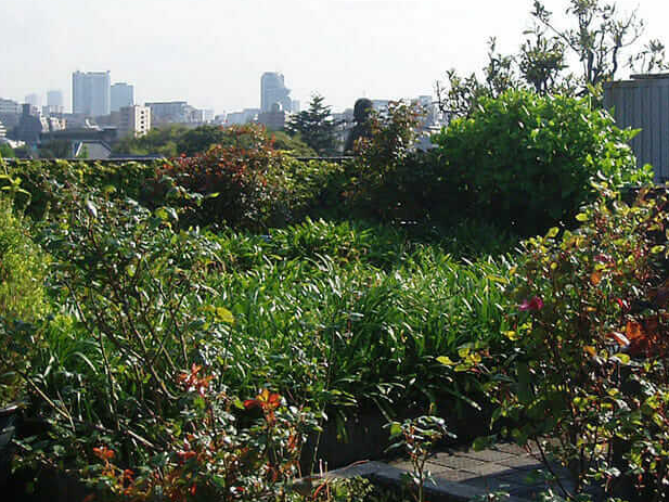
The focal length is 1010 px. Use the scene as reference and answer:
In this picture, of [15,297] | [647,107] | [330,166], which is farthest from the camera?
[647,107]

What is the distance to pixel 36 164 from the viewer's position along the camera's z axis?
31.6ft

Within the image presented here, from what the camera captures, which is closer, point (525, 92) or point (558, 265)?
point (558, 265)

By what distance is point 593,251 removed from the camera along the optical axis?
2.75 meters

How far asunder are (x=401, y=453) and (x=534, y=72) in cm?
1598

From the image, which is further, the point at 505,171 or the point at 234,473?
the point at 505,171

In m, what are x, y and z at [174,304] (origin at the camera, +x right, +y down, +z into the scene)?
(-0.50, 0.17, 3.29)

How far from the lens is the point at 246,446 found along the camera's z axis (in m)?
2.60

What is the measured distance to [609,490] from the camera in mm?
3728

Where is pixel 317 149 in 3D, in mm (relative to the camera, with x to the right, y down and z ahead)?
(-848, -5193, 51515)

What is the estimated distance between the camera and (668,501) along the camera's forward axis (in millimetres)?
3580

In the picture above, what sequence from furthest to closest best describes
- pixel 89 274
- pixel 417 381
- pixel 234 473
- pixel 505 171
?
pixel 505 171 > pixel 417 381 > pixel 89 274 > pixel 234 473

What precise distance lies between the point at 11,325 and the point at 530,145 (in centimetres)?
571

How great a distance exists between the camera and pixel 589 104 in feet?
29.2

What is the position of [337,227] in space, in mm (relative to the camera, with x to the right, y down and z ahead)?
(34, -205, 8637)

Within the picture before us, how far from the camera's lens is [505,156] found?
8616 millimetres

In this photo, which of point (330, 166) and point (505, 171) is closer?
point (505, 171)

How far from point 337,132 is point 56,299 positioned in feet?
168

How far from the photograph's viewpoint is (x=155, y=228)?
3.24 m

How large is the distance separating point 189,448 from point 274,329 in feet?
8.77

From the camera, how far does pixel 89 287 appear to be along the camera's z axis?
332 cm

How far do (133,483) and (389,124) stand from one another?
7033 millimetres

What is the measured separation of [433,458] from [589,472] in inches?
86.2
